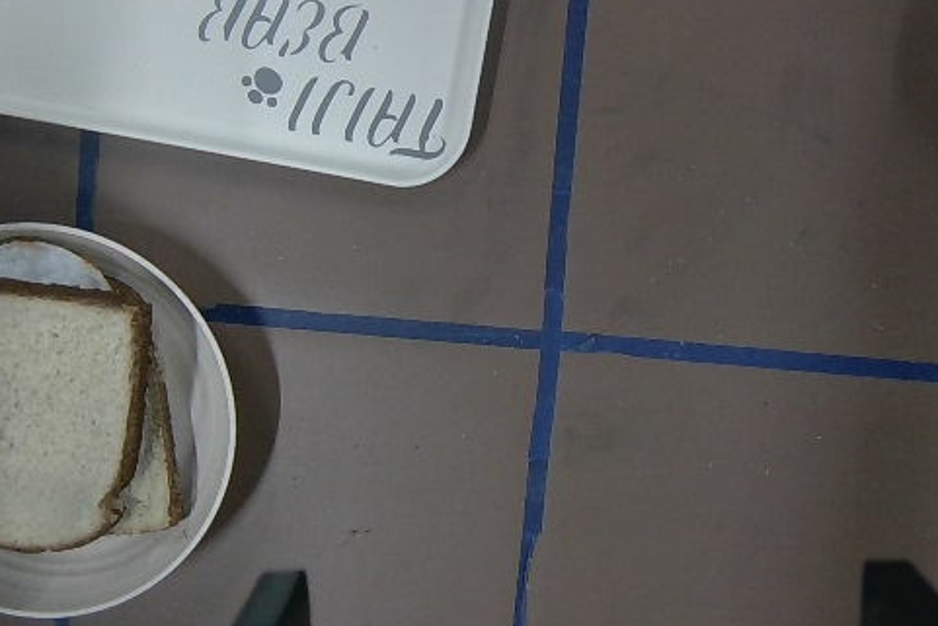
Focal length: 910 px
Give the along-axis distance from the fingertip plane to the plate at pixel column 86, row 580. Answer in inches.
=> To be level with the plate at pixel column 86, row 580, the gripper must still advance 11.6 in.
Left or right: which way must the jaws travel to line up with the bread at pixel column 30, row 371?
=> The lateral correction needed for the bread at pixel column 30, row 371 is to the left.
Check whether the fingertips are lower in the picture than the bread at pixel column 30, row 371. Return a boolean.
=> True.
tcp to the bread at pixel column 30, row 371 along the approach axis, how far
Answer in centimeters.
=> In the pointing direction, the distance still to close between the jaws and the bread at pixel column 30, row 371 is 27.1 cm.
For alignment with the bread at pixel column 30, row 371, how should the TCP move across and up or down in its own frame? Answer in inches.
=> Aligning the claw with the bread at pixel column 30, row 371 in the gripper's own frame takes 9.6 in to the left and 1.0 in down.
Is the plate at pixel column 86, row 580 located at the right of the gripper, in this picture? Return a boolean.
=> false
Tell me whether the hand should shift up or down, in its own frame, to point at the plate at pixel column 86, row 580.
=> In the tool frame, pointing straight at the plate at pixel column 86, row 580 requires the gripper to move down.
